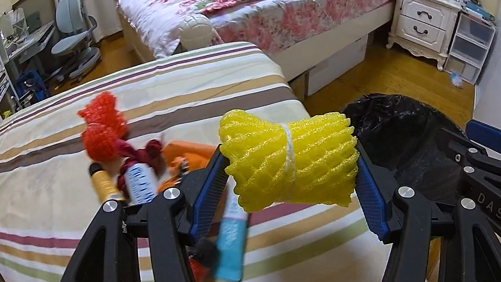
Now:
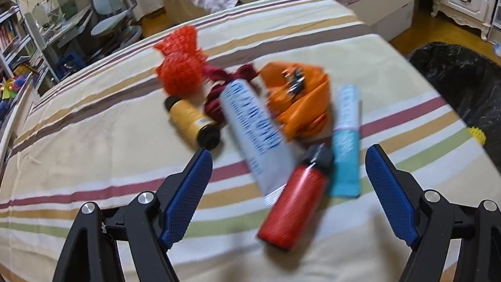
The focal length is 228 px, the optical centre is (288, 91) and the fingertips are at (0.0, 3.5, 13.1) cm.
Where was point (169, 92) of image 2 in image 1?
[92, 158]
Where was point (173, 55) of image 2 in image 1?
[92, 124]
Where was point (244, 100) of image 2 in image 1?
[142, 185]
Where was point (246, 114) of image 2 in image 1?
[143, 198]
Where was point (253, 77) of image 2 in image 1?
[158, 153]
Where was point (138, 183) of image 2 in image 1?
[73, 239]
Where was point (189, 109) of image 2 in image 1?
[105, 182]
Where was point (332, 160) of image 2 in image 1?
[216, 248]
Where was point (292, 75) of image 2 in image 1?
[178, 168]
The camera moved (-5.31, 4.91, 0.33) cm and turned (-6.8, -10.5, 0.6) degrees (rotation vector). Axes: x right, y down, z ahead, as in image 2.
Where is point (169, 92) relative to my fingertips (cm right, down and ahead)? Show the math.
Match in image 1: (92, 158)
Lens distortion: too large to triangulate
Estimated depth ≈ 19.9 cm
Right of the camera ≈ -11.5 cm
Down from the camera ≈ 0.1 cm
From the fingertips = (right, down, depth) - fingertips = (-11.5, 0.1, 19.9) - (0.0, 3.5, 13.1) = (-11.5, -3.4, 6.8) cm
Would the fingertips close on that exact spot? no
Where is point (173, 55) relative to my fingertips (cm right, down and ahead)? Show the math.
Match in image 1: (92, 124)
Lens distortion: too large to triangulate
Estimated depth ≈ 19.8 cm
Right of the camera ≈ -11.1 cm
Down from the camera ≈ -3.5 cm
From the fingertips = (right, down, depth) - fingertips = (-11.1, -3.5, 19.8) - (0.0, 3.5, 13.1) = (-11.1, -7.0, 6.7) cm
Would the fingertips close on that exact spot? no
